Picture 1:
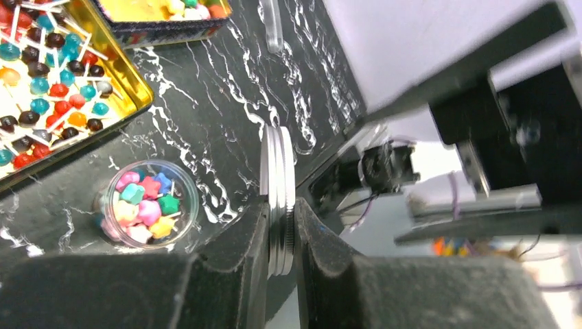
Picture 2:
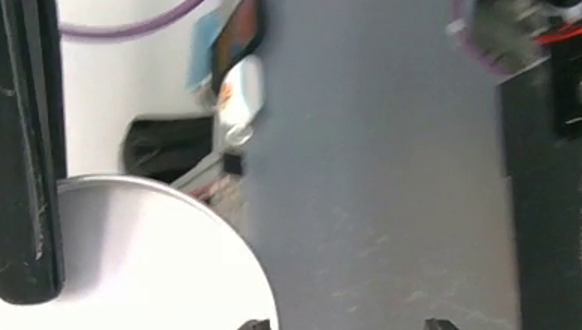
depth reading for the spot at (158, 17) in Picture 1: 14.6 inches.
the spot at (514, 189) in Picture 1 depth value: 8.3 inches.
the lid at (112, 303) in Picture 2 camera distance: 6.7 inches.
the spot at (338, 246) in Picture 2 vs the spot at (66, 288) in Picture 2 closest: The spot at (66, 288) in Picture 2.
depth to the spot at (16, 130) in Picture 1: 9.6 inches.
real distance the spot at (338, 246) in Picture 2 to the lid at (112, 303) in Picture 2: 15.8 inches.
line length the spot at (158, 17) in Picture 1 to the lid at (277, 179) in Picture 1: 13.7 inches.
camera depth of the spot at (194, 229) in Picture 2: 6.8 inches.
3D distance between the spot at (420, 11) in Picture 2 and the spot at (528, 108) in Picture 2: 6.0 inches.
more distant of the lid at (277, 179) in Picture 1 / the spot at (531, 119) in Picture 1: The spot at (531, 119) in Picture 1.
